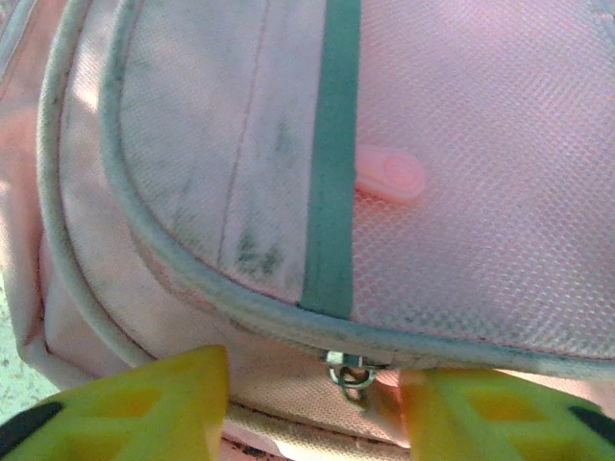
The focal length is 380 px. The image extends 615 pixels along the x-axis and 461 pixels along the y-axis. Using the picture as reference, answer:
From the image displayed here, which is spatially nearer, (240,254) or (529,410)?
(529,410)

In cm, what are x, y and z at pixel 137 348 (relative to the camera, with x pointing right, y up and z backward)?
(-4.4, -3.1, -9.7)

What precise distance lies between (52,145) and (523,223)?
13.3 centimetres

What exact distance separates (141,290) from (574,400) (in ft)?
0.31

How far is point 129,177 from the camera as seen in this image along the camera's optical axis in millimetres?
95

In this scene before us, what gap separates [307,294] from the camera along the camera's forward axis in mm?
73

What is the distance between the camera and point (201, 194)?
9.3 centimetres

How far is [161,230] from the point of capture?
0.09m

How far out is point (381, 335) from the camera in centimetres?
7.0

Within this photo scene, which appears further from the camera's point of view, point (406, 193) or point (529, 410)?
point (406, 193)

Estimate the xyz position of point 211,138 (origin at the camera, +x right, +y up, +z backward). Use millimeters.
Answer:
(-25, 24, -98)

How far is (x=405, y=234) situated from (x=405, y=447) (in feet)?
0.17

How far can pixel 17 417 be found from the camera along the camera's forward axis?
0.06 metres

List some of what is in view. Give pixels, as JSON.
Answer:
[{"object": "small metal zip slider", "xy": [352, 371]}]

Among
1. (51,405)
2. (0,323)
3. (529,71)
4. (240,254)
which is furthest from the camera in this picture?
(0,323)

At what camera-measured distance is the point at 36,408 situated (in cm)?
6.3

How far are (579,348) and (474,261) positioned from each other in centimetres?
2.6

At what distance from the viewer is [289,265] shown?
0.07 meters
